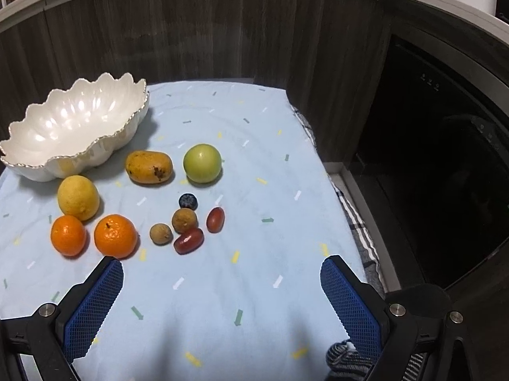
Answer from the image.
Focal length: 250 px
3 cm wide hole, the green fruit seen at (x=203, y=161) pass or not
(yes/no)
No
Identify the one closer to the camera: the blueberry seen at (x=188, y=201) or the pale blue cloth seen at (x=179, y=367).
The pale blue cloth is closest.
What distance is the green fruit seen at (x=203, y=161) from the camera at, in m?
The depth is 0.286 m.
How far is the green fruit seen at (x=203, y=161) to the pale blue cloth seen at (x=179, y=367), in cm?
It's about 22.0 cm.
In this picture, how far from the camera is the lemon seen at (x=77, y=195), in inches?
The lemon seen at (x=77, y=195) sits about 9.6 in away.
